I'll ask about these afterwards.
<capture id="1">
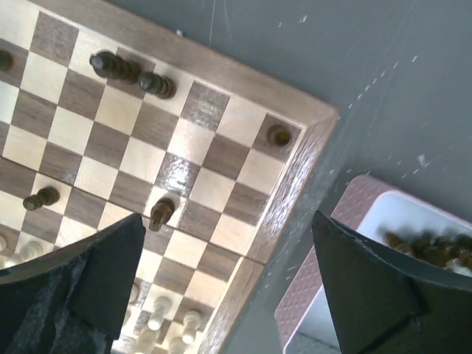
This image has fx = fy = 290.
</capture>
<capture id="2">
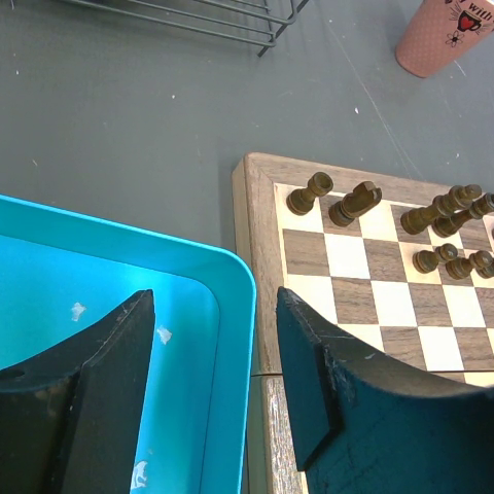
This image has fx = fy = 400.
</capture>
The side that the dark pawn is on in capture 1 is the left.
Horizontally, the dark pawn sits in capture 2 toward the right.
